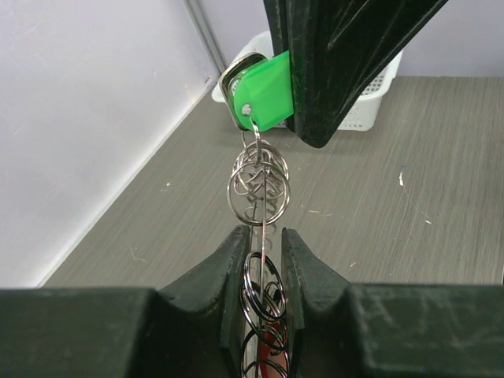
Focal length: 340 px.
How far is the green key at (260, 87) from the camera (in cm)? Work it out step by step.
True size ≈ 2.3 cm
Edges: (259, 63), (264, 130)
Size in pixels = √((264 − 259)² + (130 − 63)²) = 67 px
Depth = focal length × true size ÷ size in pixels = 340 × 2.3 ÷ 67 = 11.7 cm
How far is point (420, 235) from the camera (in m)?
0.48
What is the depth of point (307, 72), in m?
0.11
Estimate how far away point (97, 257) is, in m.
0.64
